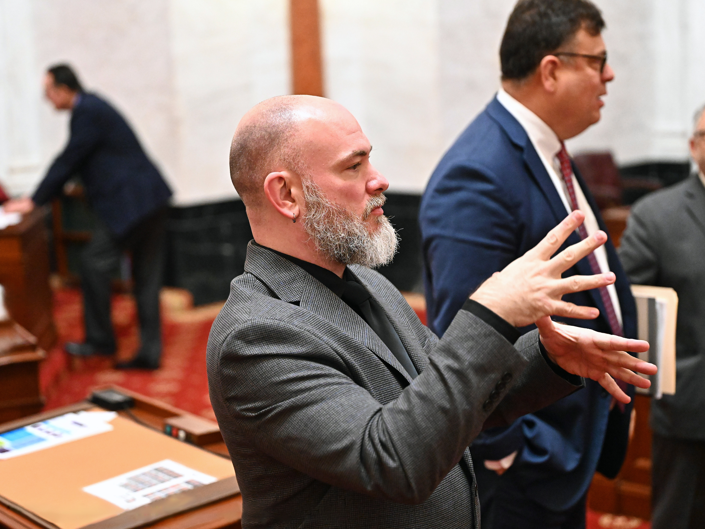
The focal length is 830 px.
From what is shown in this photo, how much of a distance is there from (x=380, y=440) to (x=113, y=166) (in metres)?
4.56

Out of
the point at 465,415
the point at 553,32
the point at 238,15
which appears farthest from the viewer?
the point at 238,15

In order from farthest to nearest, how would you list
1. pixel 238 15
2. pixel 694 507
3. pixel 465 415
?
pixel 238 15
pixel 694 507
pixel 465 415

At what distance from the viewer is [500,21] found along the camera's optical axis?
6.68 meters

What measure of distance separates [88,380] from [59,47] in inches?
146

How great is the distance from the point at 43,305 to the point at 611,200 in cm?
468

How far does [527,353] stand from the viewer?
1.58 metres

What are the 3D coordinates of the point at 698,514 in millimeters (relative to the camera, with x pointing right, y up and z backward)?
(1121, -810, -2670)

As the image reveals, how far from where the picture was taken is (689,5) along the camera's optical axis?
319 inches

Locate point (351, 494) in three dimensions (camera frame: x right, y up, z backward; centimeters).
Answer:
(0, -37, -134)

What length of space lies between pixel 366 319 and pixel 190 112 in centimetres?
592

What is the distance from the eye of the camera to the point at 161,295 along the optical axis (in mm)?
6695

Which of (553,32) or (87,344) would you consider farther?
(87,344)

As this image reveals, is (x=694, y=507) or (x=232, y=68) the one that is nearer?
(x=694, y=507)

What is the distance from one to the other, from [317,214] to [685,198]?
1.80 m

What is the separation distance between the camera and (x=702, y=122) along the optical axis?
283cm

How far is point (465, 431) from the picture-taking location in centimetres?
122

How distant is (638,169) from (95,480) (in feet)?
25.2

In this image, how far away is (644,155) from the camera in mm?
8535

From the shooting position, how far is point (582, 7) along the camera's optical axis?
2.24m

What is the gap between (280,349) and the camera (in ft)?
4.25

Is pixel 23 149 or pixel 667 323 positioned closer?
pixel 667 323

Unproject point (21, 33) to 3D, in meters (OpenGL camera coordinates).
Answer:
(-3.13, 2.18, -7.87)
